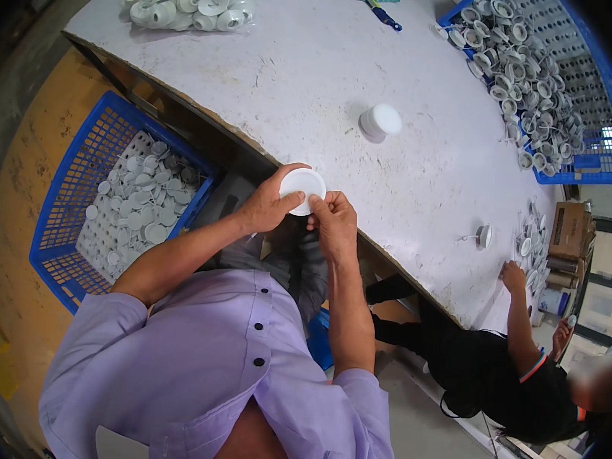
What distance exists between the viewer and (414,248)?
46.8 centimetres

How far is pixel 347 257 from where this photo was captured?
1.142 feet

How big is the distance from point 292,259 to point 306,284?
0.07 metres

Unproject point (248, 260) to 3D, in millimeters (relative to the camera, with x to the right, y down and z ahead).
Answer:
(-118, 64, 474)

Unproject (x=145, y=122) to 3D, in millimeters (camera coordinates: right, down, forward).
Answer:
(-772, -535, 863)

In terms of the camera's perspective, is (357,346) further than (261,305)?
Yes

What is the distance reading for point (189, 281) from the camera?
35.3 centimetres

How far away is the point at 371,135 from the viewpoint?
1.407ft

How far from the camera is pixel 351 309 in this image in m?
0.36

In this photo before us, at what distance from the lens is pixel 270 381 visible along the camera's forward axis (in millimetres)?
196

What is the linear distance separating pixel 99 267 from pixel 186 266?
1055 mm

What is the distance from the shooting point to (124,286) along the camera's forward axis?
0.847ft

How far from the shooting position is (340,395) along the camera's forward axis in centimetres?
23.4

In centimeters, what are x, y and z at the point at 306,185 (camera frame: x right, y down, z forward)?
(0.1, -6.5, 34.9)

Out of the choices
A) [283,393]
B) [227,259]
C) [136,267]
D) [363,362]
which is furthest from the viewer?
[227,259]

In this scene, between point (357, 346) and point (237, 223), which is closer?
point (237, 223)

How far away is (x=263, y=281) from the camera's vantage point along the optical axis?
385 millimetres

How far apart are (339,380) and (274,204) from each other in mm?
279

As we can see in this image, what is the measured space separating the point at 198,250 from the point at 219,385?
0.20 m

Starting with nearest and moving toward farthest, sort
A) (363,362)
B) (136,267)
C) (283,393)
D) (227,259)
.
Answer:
(283,393) → (136,267) → (363,362) → (227,259)

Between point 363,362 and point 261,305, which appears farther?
point 363,362

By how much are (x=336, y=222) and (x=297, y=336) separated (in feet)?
0.60

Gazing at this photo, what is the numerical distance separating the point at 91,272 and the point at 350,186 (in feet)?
4.28
